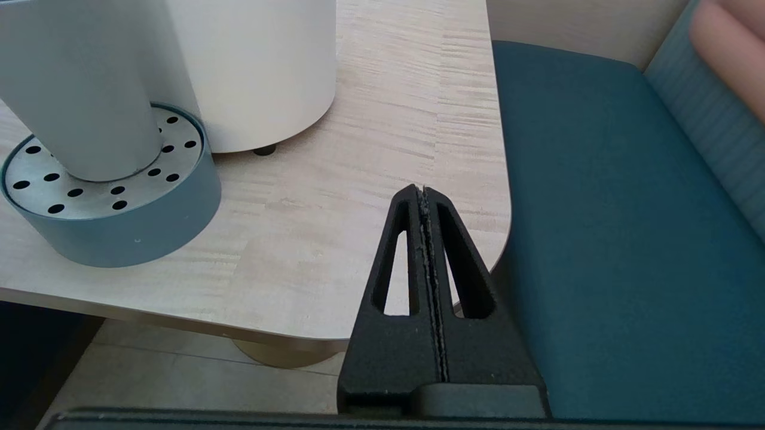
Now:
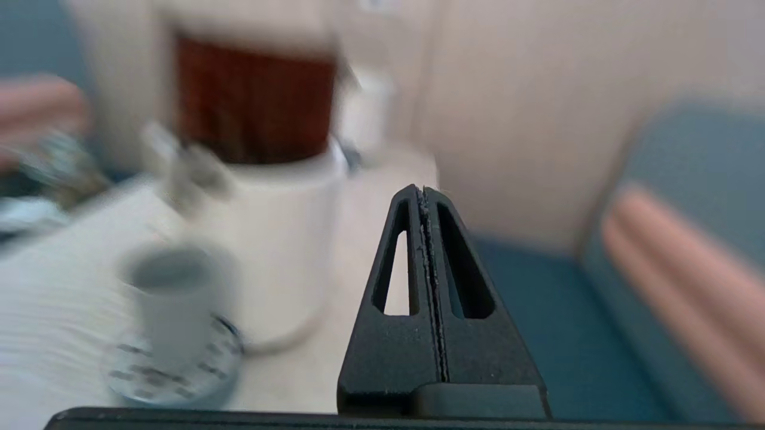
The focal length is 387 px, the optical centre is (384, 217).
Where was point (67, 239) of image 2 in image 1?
out of view
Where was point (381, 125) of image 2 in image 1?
out of view
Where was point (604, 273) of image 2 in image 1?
[681, 77]
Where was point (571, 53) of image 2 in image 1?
out of view
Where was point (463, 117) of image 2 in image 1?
out of view
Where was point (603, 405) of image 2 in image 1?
[671, 222]
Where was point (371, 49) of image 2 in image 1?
out of view
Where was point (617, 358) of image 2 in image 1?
[690, 172]
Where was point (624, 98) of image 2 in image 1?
out of view
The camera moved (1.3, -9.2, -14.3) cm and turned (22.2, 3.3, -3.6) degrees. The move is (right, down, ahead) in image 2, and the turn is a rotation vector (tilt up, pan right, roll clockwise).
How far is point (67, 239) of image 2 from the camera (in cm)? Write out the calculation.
Match in image 1: out of view, so can't triangulate
Estimated depth ≈ 61.9 cm
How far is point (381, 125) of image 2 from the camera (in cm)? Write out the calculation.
Match in image 1: out of view, so can't triangulate
Estimated depth ≈ 115.8 cm
